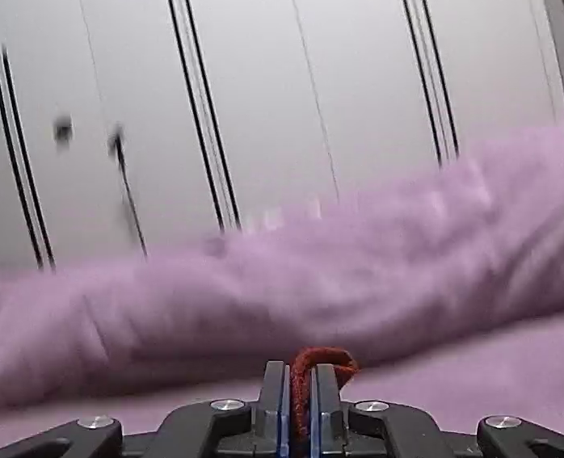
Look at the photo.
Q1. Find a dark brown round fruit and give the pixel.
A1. This image doesn't seem to have a dark brown round fruit in it.

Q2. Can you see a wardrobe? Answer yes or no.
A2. Yes.

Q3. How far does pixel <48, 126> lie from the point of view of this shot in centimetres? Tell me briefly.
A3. Approximately 220 cm.

